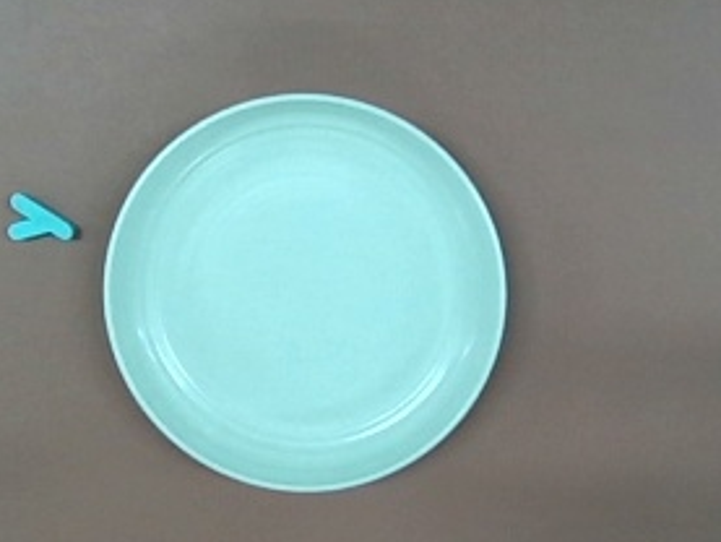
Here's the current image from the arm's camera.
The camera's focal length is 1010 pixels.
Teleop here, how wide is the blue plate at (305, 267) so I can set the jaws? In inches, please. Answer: My estimate is 7.8 inches.
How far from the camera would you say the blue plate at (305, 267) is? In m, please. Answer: Looks like 0.514 metres.
